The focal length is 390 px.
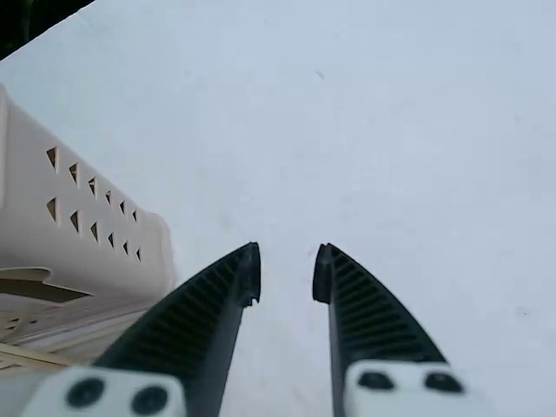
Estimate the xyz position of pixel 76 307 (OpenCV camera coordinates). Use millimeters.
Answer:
(-124, 58, 232)

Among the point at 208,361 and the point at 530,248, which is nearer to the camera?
the point at 208,361

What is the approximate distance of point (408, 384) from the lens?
3.01 inches

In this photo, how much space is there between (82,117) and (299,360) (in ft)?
0.93

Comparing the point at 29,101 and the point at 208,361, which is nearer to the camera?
the point at 208,361

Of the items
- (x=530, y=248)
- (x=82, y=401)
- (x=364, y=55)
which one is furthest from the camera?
(x=364, y=55)

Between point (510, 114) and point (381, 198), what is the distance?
119mm

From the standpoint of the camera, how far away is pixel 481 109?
0.996ft

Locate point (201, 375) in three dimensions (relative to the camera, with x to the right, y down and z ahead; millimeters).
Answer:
(-18, 35, 82)

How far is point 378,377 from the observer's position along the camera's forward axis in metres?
0.08

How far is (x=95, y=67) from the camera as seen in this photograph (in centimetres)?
37.5

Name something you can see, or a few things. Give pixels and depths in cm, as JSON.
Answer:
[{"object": "basket wall", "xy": [79, 234], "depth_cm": 18.4}]

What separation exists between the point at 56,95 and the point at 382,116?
0.986ft

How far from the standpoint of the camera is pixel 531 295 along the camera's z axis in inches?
9.91

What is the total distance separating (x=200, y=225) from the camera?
0.991 feet

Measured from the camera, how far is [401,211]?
0.929ft

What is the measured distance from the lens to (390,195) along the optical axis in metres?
0.29

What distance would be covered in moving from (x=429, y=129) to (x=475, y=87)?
0.05 meters
